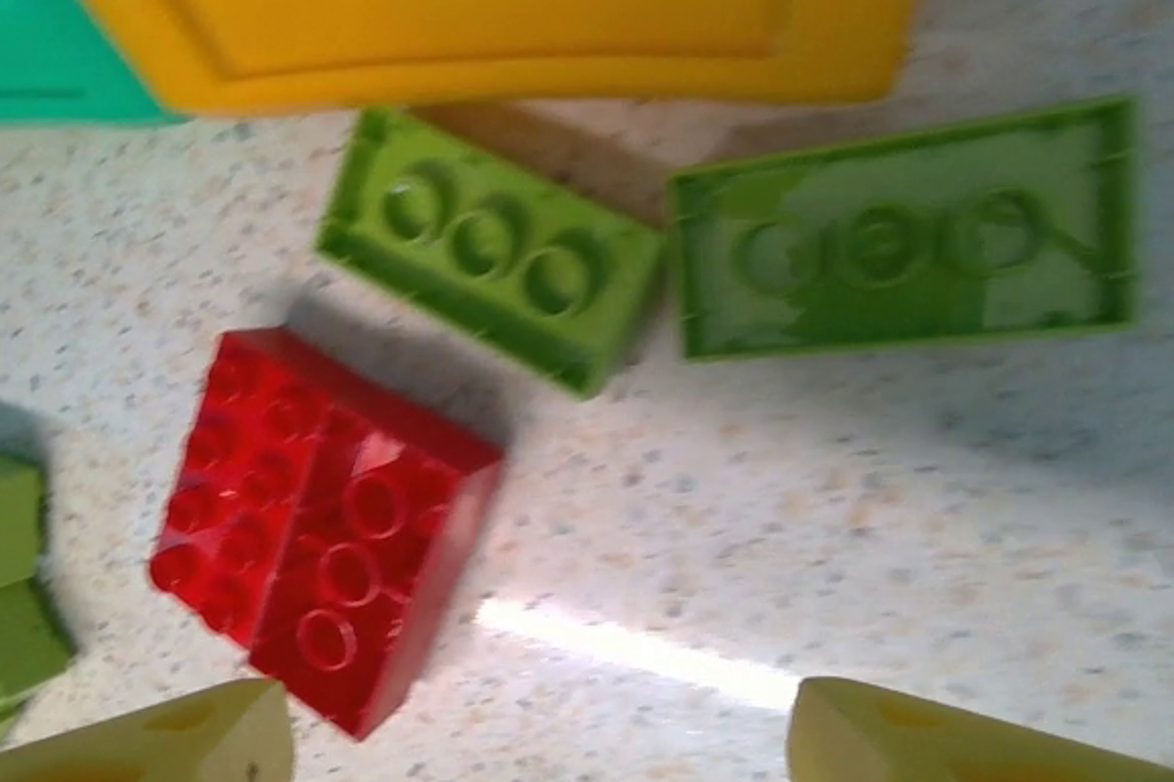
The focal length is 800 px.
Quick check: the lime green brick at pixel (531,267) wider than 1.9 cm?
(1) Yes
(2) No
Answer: 1
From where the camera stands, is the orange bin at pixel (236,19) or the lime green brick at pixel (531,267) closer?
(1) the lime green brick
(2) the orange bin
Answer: 2
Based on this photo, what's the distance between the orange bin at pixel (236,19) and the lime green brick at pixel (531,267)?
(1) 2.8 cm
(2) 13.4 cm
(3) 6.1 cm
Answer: 3
